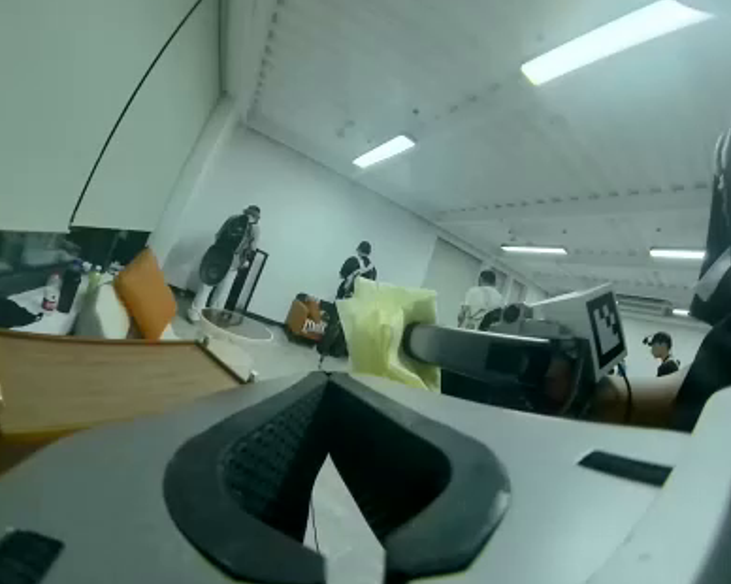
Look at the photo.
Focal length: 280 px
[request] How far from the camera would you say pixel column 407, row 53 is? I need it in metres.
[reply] 1.78
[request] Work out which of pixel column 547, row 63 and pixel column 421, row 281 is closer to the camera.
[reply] pixel column 547, row 63
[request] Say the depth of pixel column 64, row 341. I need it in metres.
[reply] 0.46
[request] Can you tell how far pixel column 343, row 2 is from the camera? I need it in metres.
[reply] 1.39
